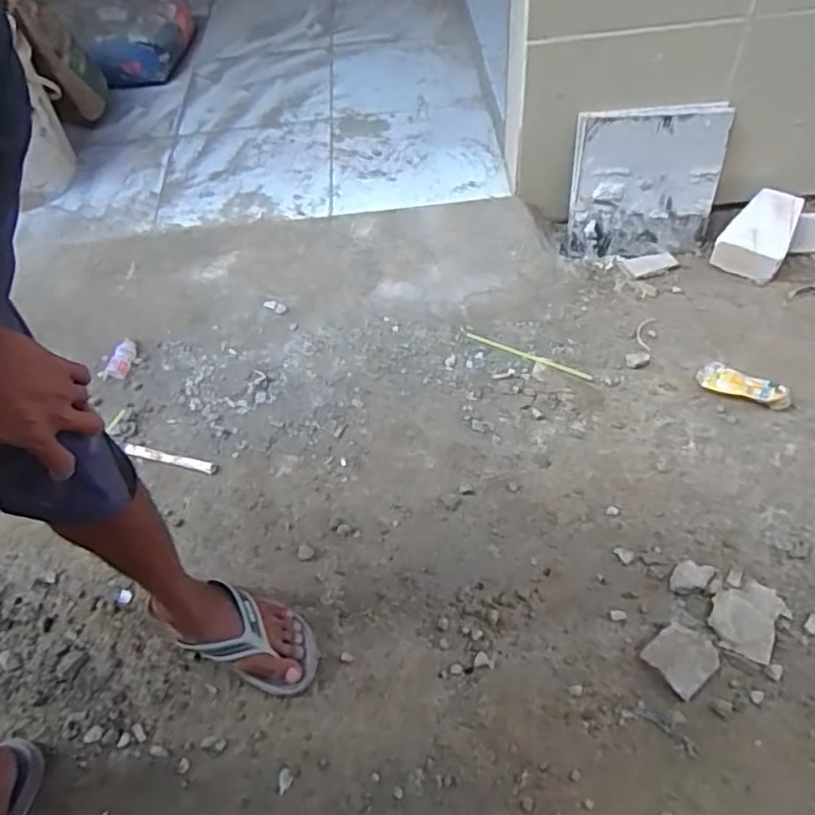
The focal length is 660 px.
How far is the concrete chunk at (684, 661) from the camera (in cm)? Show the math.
Endpoints: (659, 632), (707, 680)
Real size ~ 9.3 cm
Size in the image = sqrt((707 - 659)**2 + (680 - 632)**2) = 68 px
Distance from the camera = focal length * real size / size in the image = 660 * 9.3 / 68 = 90.3 cm
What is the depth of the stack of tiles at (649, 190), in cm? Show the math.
Endpoints: (571, 179), (720, 178)
Real size ~ 30.5 cm
Size in the image = sqrt((720 - 571)**2 + (179 - 178)**2) = 149 px
Distance from the camera = focal length * real size / size in the image = 660 * 30.5 / 149 = 135.1 cm
